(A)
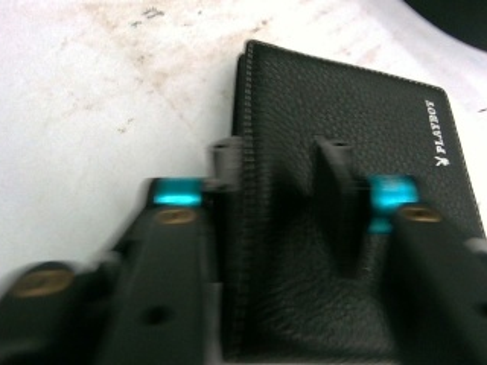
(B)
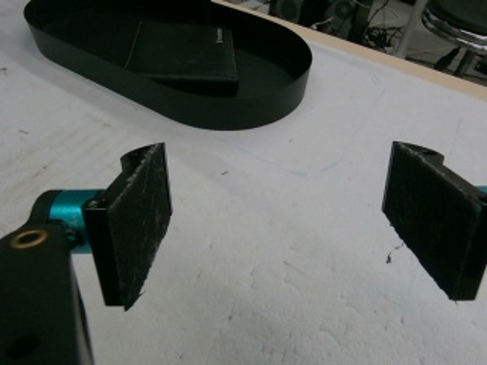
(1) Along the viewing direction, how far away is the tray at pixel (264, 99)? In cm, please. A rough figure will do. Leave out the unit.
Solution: 24
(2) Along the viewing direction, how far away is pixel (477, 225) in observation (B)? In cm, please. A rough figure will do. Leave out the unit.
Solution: 7
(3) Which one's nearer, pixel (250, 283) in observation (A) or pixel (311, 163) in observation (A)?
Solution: pixel (250, 283) in observation (A)
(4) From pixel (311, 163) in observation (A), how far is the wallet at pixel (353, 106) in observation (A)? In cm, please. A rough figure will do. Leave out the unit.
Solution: 4
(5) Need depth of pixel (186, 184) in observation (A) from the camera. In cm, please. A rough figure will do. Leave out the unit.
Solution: 8
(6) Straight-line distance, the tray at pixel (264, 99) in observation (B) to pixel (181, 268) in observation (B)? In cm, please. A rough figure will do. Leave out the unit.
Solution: 14
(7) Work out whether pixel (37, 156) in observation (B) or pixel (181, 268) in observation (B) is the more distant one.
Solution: pixel (37, 156) in observation (B)
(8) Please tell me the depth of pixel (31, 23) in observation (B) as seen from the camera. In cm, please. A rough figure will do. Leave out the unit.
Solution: 32
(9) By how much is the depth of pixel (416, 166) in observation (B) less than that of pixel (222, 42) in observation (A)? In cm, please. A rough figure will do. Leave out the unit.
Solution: 6
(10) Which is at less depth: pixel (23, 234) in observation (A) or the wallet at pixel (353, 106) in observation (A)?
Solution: pixel (23, 234) in observation (A)
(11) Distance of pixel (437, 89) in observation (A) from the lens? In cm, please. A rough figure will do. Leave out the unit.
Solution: 15
